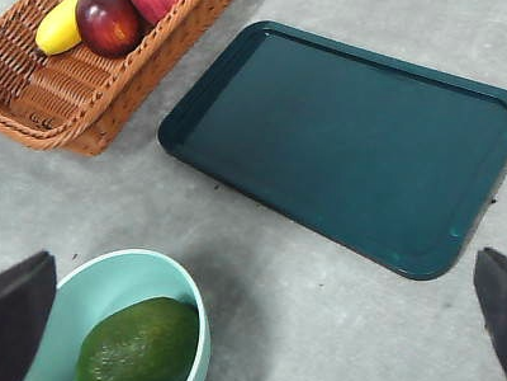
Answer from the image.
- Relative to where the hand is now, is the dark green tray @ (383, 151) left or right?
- right
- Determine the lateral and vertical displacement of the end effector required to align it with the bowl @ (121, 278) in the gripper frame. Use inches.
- 3.8 in left, 6.1 in down
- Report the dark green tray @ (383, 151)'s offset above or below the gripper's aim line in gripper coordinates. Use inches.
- 3.8 in down
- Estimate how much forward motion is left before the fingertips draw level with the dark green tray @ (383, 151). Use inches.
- about 11.3 in
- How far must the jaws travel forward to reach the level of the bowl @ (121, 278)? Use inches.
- about 8.4 in
